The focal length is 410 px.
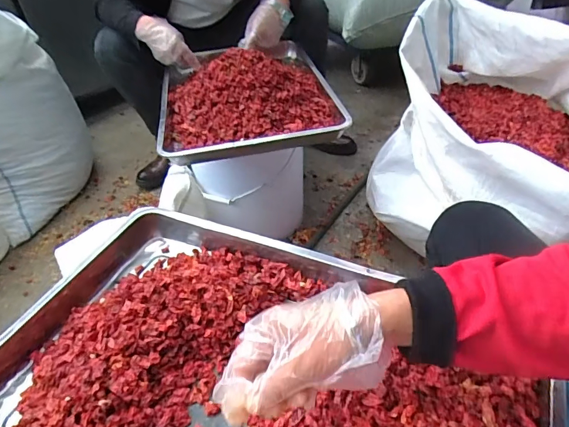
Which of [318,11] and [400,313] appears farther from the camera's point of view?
[318,11]

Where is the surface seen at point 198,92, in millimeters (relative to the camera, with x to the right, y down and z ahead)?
(-199, -280, 959)

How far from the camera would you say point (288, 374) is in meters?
0.306

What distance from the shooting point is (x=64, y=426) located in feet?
1.369

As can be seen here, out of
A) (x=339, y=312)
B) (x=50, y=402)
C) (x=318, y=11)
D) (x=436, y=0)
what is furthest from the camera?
(x=318, y=11)

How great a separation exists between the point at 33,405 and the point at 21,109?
1037mm

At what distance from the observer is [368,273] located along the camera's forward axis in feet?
1.735

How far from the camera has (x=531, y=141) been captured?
2.882 ft

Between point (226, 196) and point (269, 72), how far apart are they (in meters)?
0.324

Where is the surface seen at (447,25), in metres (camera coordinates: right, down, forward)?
(0.420, -0.483, 1.062)

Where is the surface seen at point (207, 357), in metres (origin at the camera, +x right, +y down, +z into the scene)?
(-0.092, 0.173, 0.495)

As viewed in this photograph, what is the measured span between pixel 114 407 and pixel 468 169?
70.1 cm

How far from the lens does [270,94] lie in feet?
2.893

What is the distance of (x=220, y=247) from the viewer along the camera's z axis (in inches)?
24.82

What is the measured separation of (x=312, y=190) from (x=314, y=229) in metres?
0.193

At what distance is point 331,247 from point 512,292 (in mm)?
813

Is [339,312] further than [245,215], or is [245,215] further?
[245,215]

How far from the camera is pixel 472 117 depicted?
998 millimetres

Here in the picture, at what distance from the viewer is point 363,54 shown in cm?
166.5

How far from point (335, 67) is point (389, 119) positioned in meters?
0.524

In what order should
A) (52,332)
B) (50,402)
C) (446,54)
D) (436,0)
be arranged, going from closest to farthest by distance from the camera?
(50,402) < (52,332) < (436,0) < (446,54)

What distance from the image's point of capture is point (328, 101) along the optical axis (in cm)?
94.5

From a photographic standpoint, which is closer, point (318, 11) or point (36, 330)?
point (36, 330)
